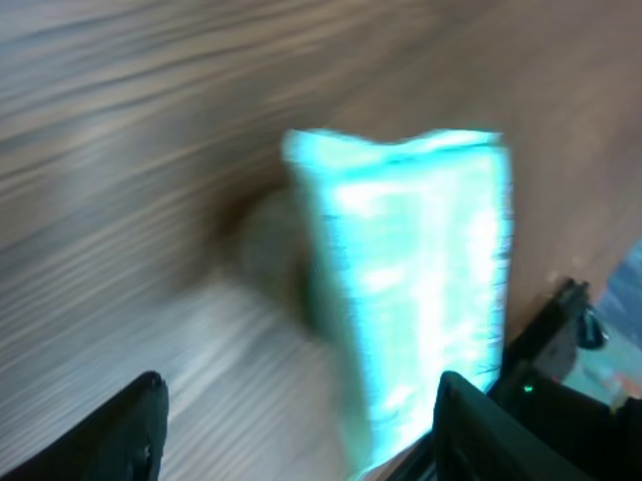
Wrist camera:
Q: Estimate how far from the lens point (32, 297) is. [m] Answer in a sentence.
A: From the viewpoint of this photo, point (32, 297) is 0.166 m away.
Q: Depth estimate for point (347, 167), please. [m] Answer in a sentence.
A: The distance from the camera to point (347, 167) is 0.120 m.
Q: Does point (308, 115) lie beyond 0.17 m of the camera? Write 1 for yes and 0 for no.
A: 1
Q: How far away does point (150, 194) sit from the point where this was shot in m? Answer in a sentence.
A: The camera's distance to point (150, 194) comes out to 0.187 m.
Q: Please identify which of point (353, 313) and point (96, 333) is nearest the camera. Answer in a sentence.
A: Out of point (353, 313) and point (96, 333), closest to the camera is point (353, 313).
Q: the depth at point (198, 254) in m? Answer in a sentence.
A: The picture puts point (198, 254) at a depth of 0.207 m.
